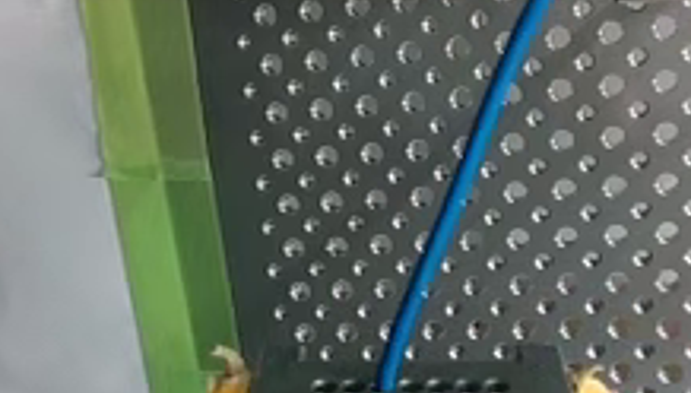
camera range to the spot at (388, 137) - 16.0 in
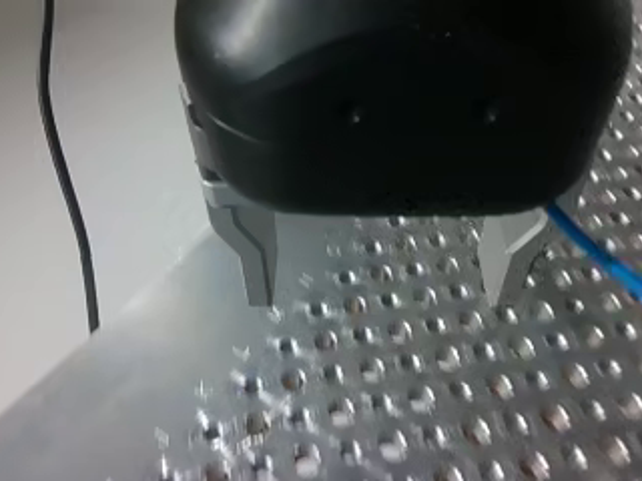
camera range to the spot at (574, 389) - 8.3 in
